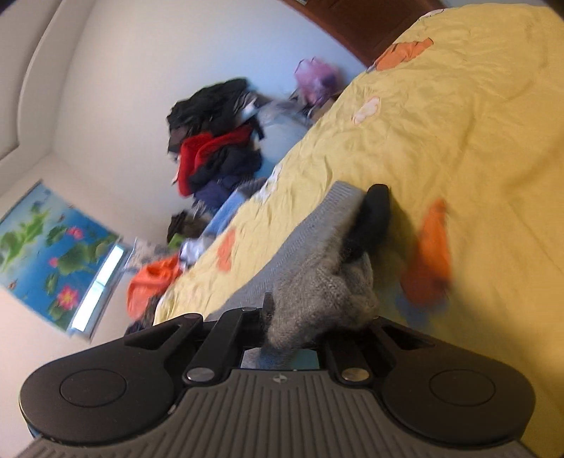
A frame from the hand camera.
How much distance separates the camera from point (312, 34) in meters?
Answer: approximately 1.684 m
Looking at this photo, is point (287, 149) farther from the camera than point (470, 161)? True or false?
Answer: true
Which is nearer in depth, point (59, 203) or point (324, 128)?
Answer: point (324, 128)
